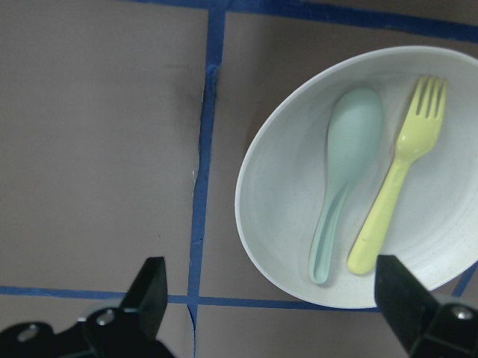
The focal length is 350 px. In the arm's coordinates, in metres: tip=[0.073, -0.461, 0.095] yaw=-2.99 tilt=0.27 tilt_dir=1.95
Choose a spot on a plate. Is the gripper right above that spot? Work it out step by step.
Plate: pixel (432, 235)
Spot straight below the gripper: (256, 176)
Error right in the image ~ 0.140 m
Error up in the image ~ -0.063 m
Image right, in the arm's axes = (cos(yaw), sin(yaw)) = (cos(-2.99), sin(-2.99)) = (-0.989, -0.151)
Image up, in the arm's axes = (-sin(yaw), cos(yaw)) = (0.151, -0.989)
Move = error right * image right + error up * image up = 0.140 * (-0.989, -0.151) + (-0.063) * (0.151, -0.989) = (-0.148, 0.041) m
Target = tip + move = (0.073, -0.461) + (-0.148, 0.041) = (-0.075, -0.420) m
Distance to move = sqrt((-0.148)**2 + 0.041**2) = 0.154 m
Lined up (within 0.02 m)? 0.154 >= 0.02, so no
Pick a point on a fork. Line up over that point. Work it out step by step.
Fork: pixel (422, 124)
Spot straight below the gripper: (256, 176)
Error right in the image ~ 0.105 m
Error up in the image ~ 0.033 m
Image right, in the arm's axes = (cos(yaw), sin(yaw)) = (cos(-2.99), sin(-2.99)) = (-0.989, -0.151)
Image up, in the arm's axes = (-sin(yaw), cos(yaw)) = (0.151, -0.989)
Move = error right * image right + error up * image up = 0.105 * (-0.989, -0.151) + 0.033 * (0.151, -0.989) = (-0.099, -0.048) m
Target = tip + move = (0.073, -0.461) + (-0.099, -0.048) = (-0.026, -0.509) m
Distance to move = sqrt((-0.099)**2 + (-0.048)**2) = 0.110 m
Lined up to begin with (within 0.02 m)? 0.110 >= 0.02, so no
